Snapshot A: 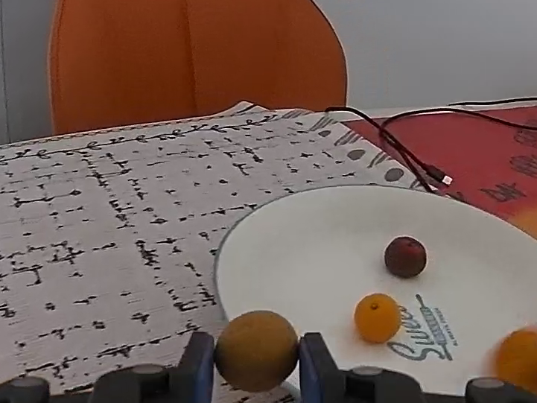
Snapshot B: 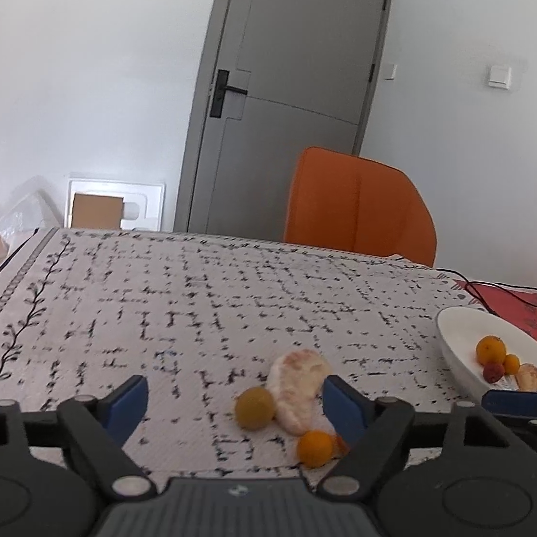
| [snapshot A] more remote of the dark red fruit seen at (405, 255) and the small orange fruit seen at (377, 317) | dark red fruit |
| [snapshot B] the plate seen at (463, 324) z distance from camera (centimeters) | 37 |
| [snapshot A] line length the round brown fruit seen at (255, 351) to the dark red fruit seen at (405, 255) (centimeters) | 20 |
